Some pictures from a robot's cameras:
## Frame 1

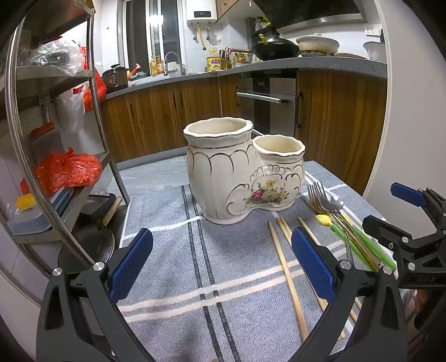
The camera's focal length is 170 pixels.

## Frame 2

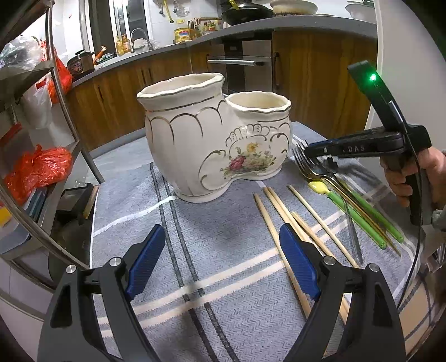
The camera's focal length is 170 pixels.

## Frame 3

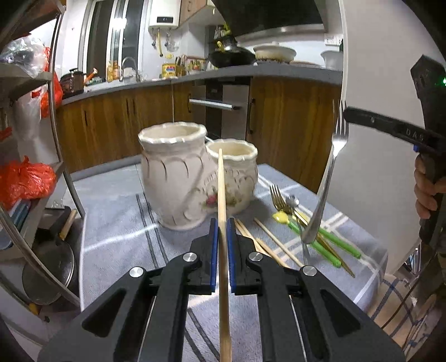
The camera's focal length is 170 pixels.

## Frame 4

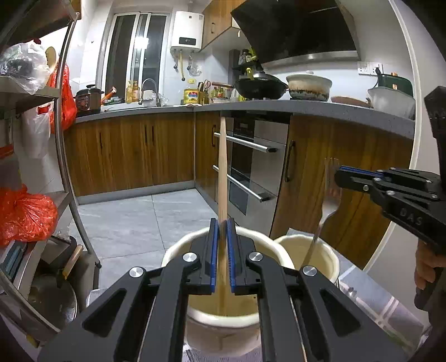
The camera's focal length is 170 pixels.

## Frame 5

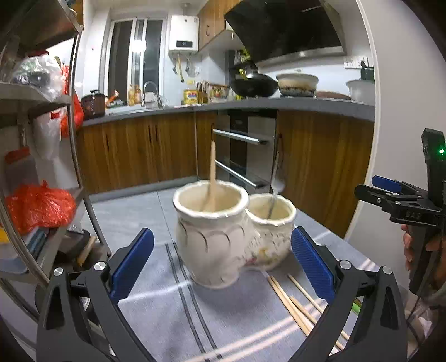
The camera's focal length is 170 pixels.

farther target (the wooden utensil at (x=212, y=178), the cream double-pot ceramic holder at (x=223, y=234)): The wooden utensil.
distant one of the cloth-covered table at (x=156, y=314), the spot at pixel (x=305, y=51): The spot at pixel (x=305, y=51).
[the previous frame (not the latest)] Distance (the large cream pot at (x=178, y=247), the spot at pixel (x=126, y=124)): 140.1 centimetres.
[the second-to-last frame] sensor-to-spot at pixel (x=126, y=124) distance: 118.6 centimetres.
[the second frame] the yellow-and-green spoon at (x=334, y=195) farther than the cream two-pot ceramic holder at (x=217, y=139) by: 3.6 centimetres.
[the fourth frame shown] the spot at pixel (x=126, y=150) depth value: 126.0 centimetres.
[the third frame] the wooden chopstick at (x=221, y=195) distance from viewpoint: 14.9 centimetres.
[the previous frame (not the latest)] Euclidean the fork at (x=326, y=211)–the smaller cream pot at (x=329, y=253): 4.7 centimetres.
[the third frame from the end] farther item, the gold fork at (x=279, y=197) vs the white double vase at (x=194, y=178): The gold fork.
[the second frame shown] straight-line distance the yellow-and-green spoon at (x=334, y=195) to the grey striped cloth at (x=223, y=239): 15.1 centimetres.
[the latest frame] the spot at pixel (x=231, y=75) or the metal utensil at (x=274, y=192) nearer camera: The metal utensil at (x=274, y=192).
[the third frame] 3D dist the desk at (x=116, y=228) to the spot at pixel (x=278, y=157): 56.6 centimetres.
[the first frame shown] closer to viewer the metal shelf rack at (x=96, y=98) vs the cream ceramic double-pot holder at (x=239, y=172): The cream ceramic double-pot holder.
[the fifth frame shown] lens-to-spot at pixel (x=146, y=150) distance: 143.5 centimetres.
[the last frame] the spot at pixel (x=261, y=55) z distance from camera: 114.5 centimetres.
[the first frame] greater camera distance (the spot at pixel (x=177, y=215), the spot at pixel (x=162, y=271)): The spot at pixel (x=177, y=215).
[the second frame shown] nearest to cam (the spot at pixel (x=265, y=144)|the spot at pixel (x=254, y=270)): The spot at pixel (x=254, y=270).
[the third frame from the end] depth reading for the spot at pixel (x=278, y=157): 61.4 centimetres.
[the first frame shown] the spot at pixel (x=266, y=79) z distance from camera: 73.9 centimetres.
